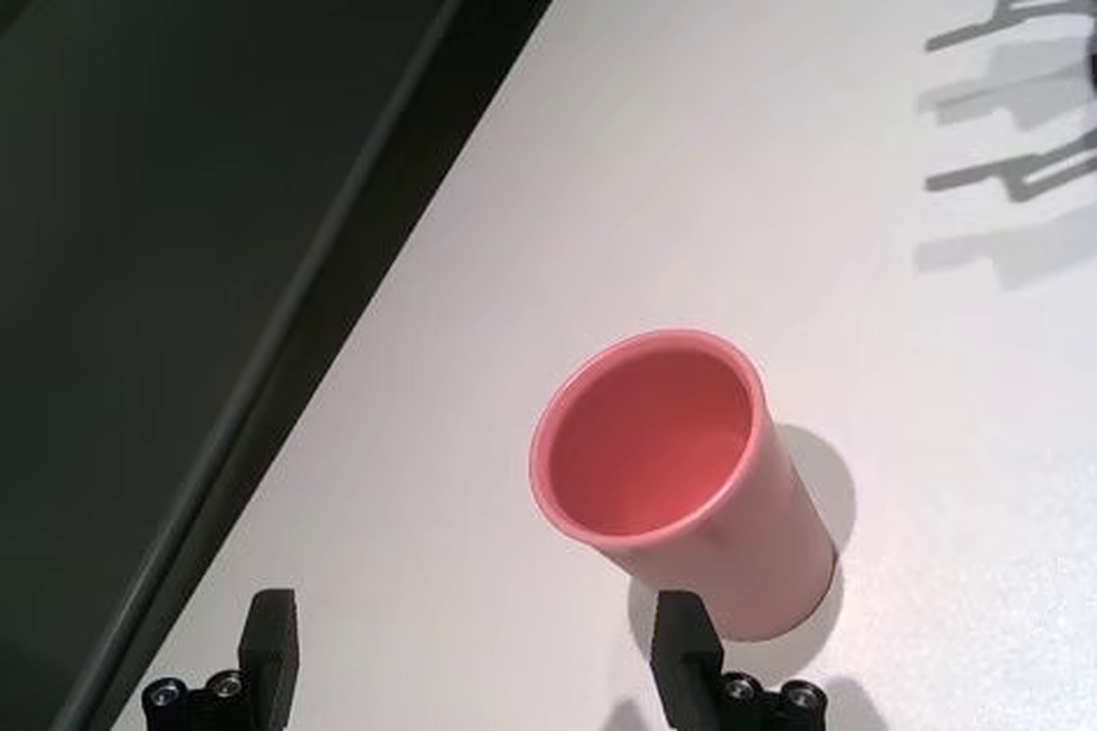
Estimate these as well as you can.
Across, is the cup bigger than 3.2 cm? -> yes
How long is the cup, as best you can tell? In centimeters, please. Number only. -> 9.5
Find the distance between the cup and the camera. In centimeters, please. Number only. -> 28.2
